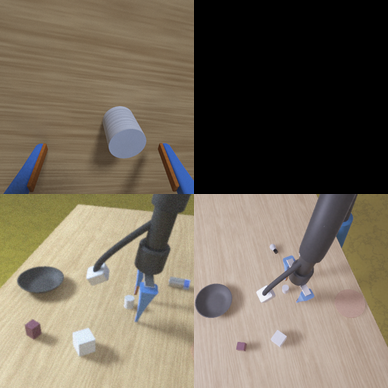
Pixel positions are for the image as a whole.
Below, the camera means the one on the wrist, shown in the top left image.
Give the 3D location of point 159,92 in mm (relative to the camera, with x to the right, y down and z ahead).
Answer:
(43, -3, 105)

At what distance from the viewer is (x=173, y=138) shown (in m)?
0.13

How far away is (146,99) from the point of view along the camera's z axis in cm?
10.6

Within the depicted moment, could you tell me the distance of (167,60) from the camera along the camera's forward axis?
0.10m

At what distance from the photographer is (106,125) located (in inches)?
3.84

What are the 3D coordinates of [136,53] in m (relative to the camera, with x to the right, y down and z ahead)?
(0.023, -0.026, 0.091)

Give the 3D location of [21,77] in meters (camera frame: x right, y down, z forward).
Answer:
(-0.043, -0.011, 0.090)

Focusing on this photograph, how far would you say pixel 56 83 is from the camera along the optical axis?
0.09m

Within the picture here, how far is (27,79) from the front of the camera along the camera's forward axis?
3.60 inches

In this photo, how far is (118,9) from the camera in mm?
80

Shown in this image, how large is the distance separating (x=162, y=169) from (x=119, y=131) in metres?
0.09

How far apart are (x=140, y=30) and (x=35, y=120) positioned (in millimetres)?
85

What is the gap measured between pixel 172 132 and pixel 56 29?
4.36 inches

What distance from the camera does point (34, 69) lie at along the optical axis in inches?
3.51

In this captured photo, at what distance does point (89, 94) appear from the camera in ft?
0.33

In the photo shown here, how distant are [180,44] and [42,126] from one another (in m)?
0.10

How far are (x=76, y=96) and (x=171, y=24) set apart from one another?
0.227ft
